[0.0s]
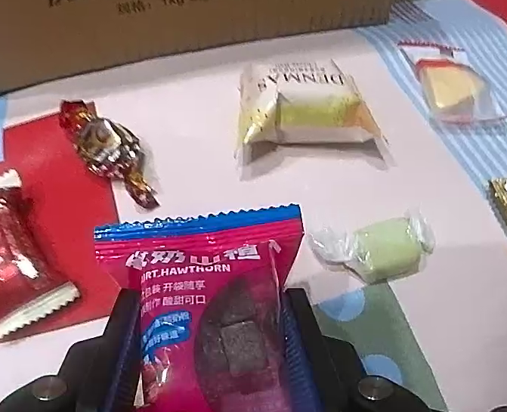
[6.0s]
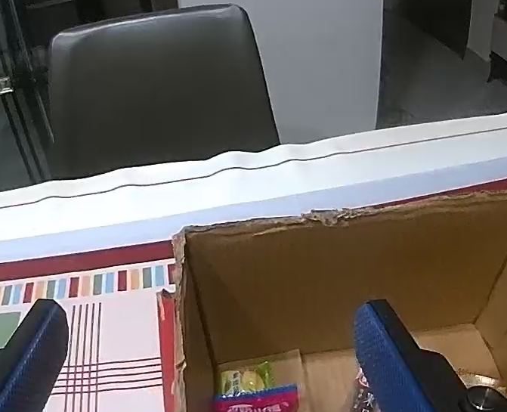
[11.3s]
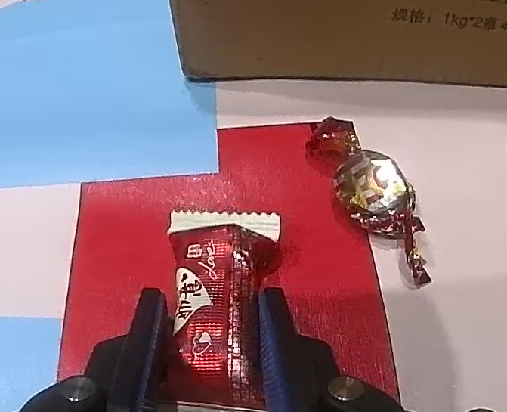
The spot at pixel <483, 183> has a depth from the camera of 15.7 centimetres.
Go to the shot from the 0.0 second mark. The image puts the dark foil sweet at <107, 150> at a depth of 17.5 centimetres.
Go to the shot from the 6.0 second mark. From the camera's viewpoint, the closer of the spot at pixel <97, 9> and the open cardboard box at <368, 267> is the open cardboard box at <368, 267>.
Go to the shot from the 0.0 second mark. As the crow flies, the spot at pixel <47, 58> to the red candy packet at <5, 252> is 11.0 centimetres.
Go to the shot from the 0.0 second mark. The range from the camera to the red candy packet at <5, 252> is 14.6 centimetres.
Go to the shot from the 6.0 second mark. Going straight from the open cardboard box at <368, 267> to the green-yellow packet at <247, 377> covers 11.3 centimetres.
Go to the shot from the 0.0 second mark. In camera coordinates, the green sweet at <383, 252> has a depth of 15.9 centimetres.
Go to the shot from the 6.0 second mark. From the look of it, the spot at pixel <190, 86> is 78.3 centimetres from the camera.
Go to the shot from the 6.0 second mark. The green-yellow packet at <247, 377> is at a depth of 31.1 centimetres.
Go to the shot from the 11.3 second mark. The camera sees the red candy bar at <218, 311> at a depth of 11.1 centimetres.
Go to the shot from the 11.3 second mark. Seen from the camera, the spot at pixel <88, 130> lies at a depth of 17.6 centimetres.
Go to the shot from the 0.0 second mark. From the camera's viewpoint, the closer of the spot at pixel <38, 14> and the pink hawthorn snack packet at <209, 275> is the pink hawthorn snack packet at <209, 275>.
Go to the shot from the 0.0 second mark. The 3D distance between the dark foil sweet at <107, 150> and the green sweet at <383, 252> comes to 11.1 centimetres.
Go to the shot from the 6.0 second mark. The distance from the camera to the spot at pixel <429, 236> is 27.6 centimetres.
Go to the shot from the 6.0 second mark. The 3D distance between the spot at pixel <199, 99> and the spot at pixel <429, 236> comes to 58.9 centimetres.
